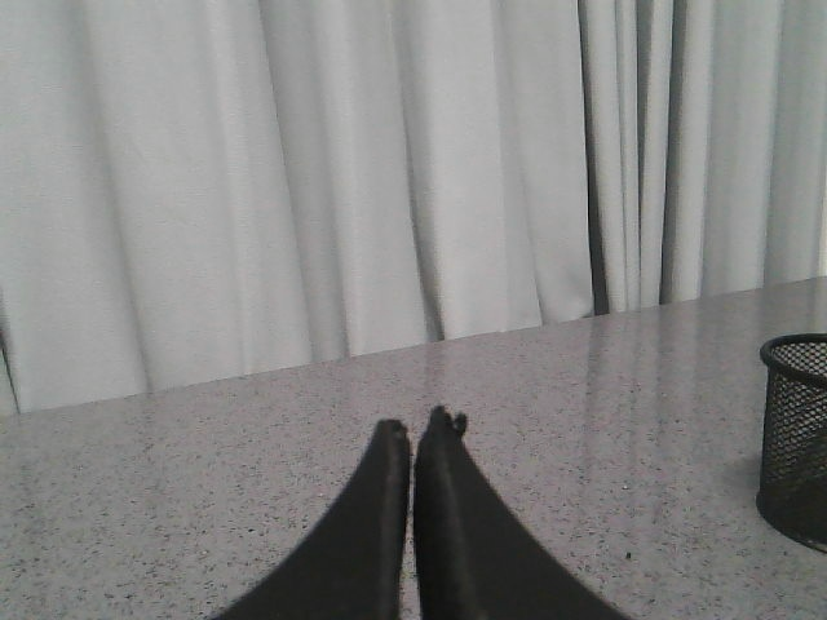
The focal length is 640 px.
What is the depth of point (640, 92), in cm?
80.2
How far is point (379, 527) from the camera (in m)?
0.08
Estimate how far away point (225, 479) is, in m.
0.44
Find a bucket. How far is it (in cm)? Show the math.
Position in the image: (797, 433)
Edge pixels: (791, 335), (791, 537)
Size in the image = 537 - 335 = 202 px
Physical size ≈ 11.5 cm
Depth = focal length × physical size / size in the image = 640 × 11.5 / 202 = 36.4 cm
